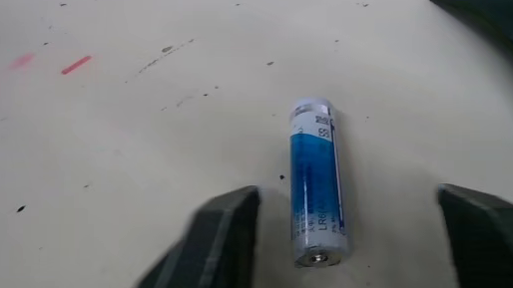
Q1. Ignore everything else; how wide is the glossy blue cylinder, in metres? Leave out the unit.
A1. 0.013

